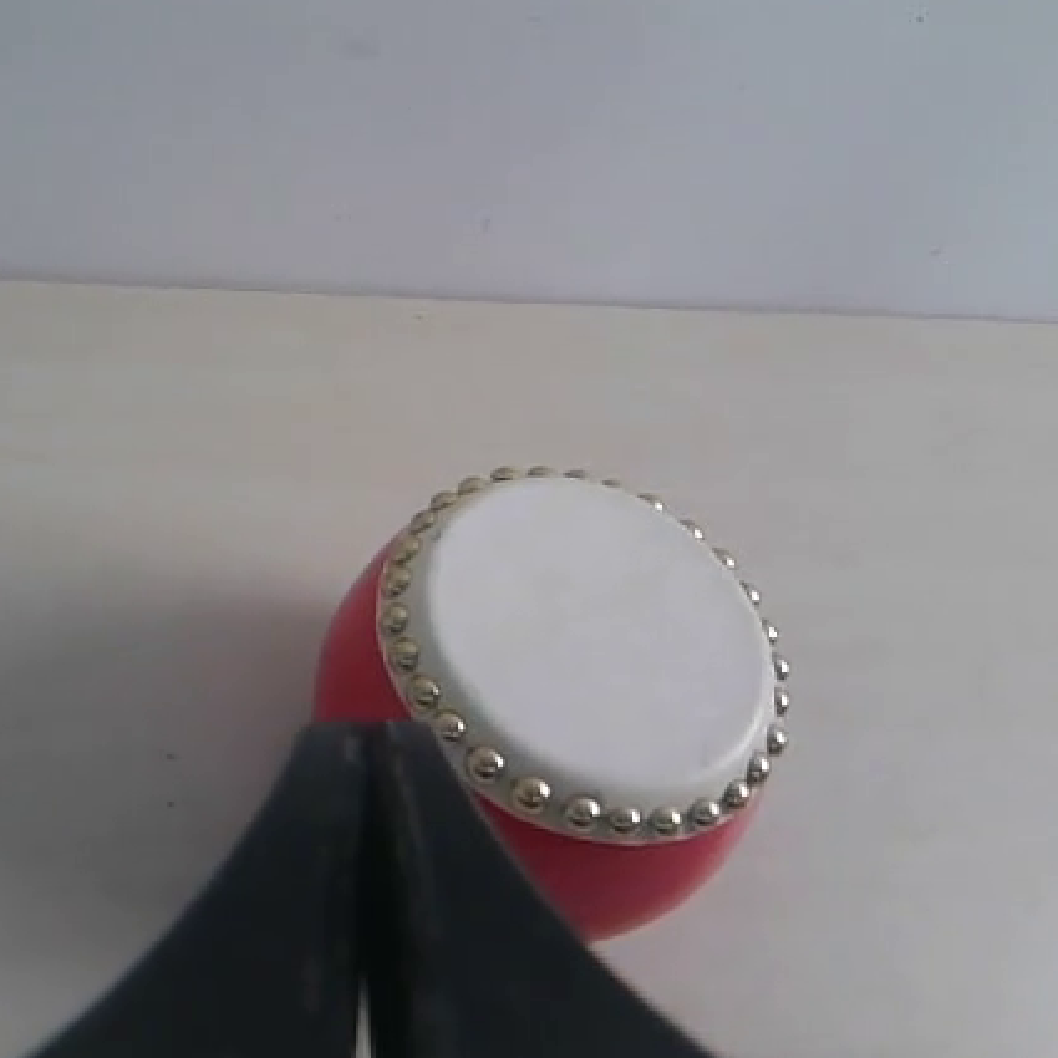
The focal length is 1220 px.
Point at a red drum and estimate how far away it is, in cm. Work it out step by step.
Position in the image: (588, 660)
Endpoints: (400, 535), (747, 817)
Apparent size = sqrt((747 - 400)^2 + (817 - 535)^2) = 447 px
Actual size: about 12.6 cm
Depth = focal length * actual size / apparent size = 1220 * 12.6 / 447 = 34.4 cm
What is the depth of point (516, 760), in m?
0.323
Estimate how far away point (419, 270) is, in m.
0.590
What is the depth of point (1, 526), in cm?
46.1
